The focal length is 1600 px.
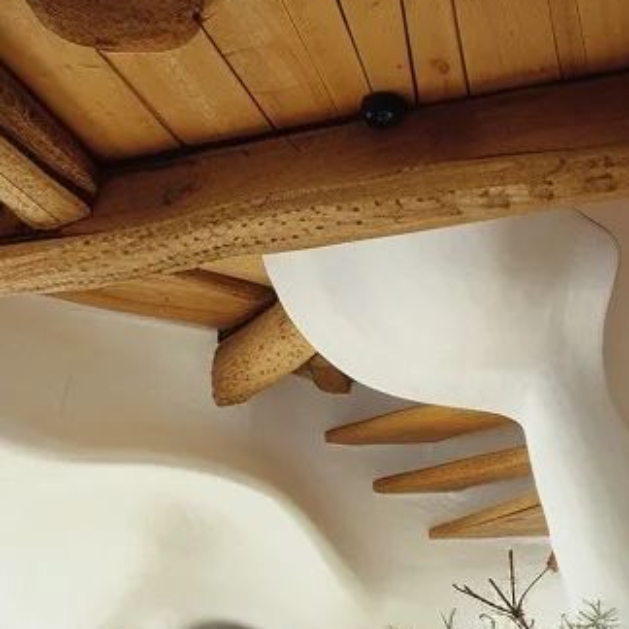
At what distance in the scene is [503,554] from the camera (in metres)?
5.97

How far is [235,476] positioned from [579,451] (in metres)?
1.34

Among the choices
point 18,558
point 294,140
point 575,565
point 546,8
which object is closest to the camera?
point 546,8

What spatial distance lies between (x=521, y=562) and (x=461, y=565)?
231 mm

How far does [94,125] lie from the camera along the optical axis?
11.4 feet

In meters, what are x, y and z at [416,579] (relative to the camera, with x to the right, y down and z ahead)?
(0.39, 1.00, 5.99)

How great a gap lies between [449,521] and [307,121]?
287 centimetres

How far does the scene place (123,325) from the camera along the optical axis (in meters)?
5.46

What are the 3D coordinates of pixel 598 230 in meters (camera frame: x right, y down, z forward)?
(0.87, -0.26, 4.91)

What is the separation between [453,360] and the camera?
467cm

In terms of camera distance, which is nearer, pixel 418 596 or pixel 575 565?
pixel 575 565

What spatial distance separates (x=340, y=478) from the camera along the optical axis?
6.01 m

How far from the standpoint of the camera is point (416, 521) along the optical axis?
19.9ft

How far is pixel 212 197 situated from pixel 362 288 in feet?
3.52

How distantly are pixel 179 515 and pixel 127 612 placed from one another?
50 centimetres

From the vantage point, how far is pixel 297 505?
5686 mm

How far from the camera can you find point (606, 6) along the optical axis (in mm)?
2907

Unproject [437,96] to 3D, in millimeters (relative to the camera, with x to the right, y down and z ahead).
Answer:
(254, -448, 3312)

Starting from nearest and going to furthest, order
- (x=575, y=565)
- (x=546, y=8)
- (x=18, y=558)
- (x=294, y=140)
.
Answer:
(x=546, y=8), (x=294, y=140), (x=575, y=565), (x=18, y=558)

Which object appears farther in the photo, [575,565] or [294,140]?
[575,565]

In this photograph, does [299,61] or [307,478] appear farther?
[307,478]

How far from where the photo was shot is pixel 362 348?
4.58 m

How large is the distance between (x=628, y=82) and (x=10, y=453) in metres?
2.51
